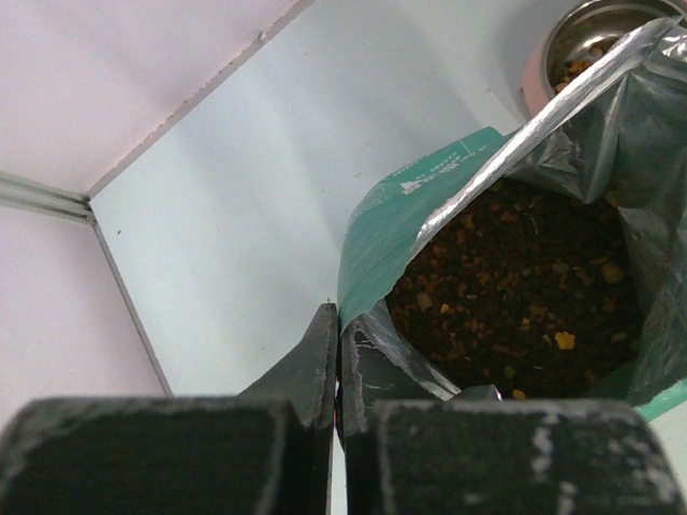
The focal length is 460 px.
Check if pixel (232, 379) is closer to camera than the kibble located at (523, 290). no
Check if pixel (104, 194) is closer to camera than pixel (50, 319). no
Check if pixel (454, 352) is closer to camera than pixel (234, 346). yes
